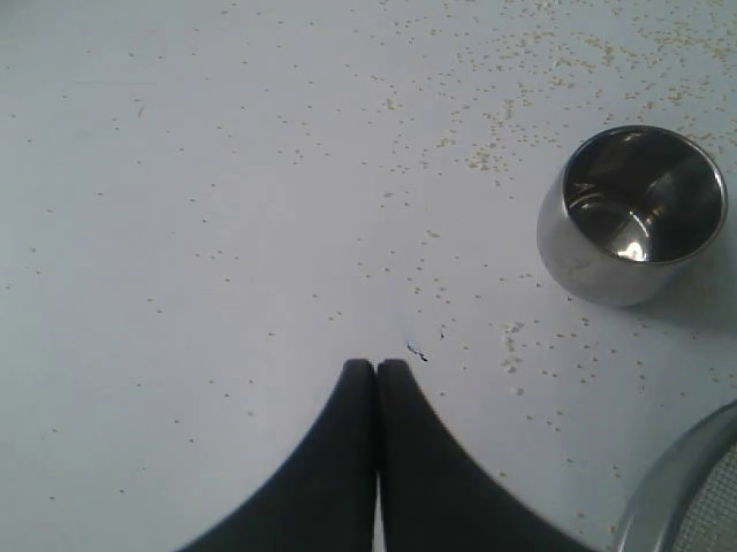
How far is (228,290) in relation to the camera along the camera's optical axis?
336 millimetres

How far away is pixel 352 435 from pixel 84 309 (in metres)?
0.307

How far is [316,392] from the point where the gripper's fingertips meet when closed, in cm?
19.6

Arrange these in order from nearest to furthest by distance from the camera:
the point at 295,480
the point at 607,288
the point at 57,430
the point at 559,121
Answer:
the point at 295,480, the point at 607,288, the point at 57,430, the point at 559,121

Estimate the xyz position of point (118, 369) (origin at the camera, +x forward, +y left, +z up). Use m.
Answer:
(0.326, 0.142, -0.068)

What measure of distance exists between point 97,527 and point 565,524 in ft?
0.771

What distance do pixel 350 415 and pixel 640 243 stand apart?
0.262 m

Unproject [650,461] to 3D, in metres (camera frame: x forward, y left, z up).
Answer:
(0.277, -0.137, -0.102)

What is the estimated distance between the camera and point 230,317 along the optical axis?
1.082 feet

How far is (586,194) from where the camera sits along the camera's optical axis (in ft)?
0.998

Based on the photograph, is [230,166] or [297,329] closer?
[297,329]

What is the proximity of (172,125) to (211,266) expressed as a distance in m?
0.110

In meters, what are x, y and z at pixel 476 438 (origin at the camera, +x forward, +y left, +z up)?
(0.291, -0.055, -0.096)

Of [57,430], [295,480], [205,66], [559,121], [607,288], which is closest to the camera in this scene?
[295,480]

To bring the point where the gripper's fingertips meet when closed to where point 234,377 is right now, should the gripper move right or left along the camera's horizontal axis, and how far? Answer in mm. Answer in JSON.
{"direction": "left", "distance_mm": 76}

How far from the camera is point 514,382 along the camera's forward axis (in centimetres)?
29.9

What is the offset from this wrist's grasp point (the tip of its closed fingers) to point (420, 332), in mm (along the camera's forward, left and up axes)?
(194, -28, -14)

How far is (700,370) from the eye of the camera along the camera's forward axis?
0.951 ft

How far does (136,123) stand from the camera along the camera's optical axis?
0.391 m

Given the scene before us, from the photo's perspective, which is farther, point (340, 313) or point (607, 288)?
point (340, 313)

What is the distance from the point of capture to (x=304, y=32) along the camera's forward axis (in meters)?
0.403

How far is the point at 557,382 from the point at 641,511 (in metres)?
0.067

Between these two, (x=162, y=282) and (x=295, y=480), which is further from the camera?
(x=162, y=282)

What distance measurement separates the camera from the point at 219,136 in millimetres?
379

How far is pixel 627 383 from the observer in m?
0.292

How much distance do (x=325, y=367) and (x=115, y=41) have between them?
0.294m

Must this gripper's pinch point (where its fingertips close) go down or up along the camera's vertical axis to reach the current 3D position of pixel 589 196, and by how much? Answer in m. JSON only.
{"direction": "up", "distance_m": 0.061}
